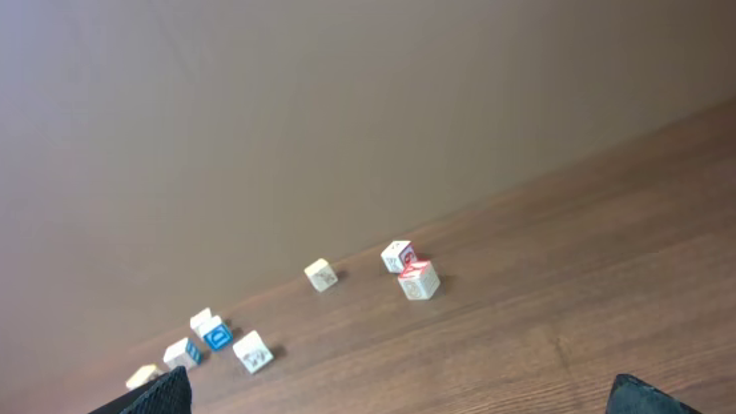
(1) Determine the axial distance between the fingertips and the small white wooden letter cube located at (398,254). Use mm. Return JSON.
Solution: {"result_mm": 395}
